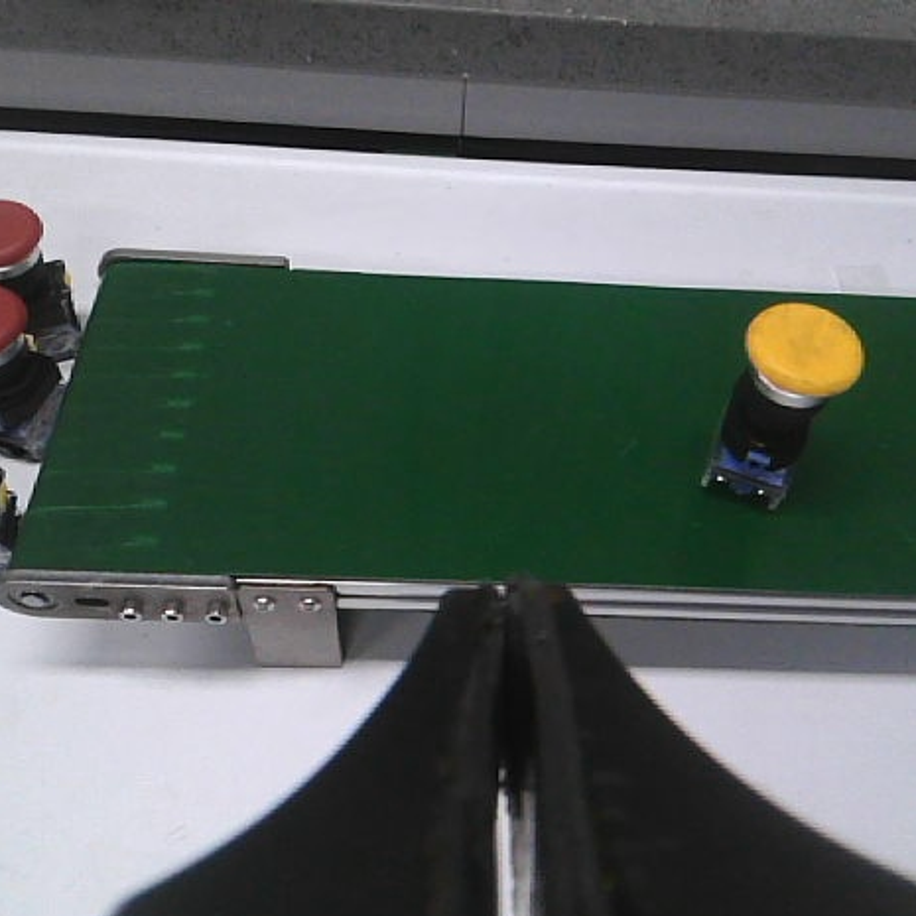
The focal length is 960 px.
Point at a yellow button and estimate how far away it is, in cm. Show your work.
Location: (802, 345)
Edge pixels: (747, 350), (863, 350)
Size in the image = 863 - 747 = 116 px
True size ≈ 3.7 cm
Depth = focal length × true size / size in the image = 960 × 3.7 / 116 = 30.6 cm
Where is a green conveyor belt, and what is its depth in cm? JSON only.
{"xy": [268, 422], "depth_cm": 37.0}
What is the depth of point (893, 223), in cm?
56.7
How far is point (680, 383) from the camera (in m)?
0.397
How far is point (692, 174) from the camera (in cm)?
58.0
